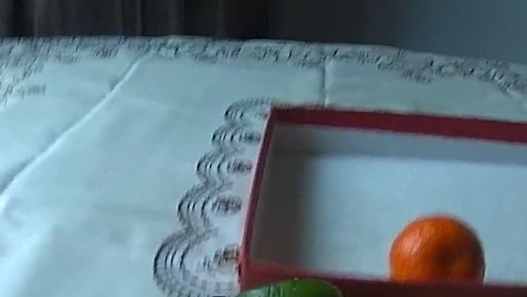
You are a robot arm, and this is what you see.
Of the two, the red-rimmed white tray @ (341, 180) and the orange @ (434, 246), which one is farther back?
The red-rimmed white tray
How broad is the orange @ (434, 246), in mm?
41 millimeters
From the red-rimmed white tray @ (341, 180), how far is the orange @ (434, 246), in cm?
13.2 centimeters
